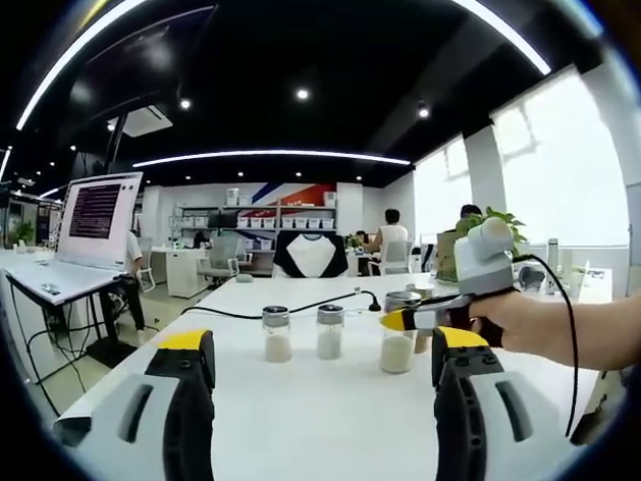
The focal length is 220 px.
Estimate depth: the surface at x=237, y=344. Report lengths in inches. Its depth is about 13.9 in.
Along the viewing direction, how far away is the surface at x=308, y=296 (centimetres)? Maybe 75.6 cm.
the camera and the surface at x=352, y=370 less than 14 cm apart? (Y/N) N
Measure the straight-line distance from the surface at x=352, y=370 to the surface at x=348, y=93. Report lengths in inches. That's roughly 111.0 in.
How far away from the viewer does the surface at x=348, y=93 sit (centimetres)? Approximately 220.9 cm.
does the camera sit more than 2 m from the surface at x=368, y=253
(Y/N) Y
